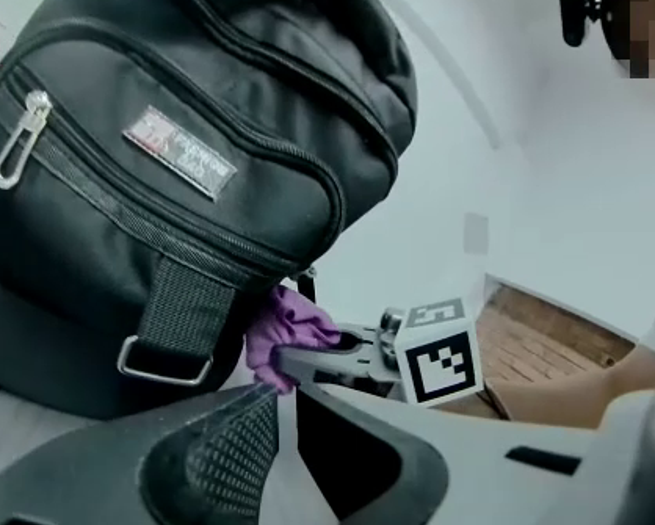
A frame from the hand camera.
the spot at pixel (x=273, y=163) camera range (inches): 5.0
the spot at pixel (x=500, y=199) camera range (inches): 53.4
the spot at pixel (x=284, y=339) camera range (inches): 9.5
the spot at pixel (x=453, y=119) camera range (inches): 40.7
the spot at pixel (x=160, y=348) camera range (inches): 3.5
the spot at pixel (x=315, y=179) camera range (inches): 5.1
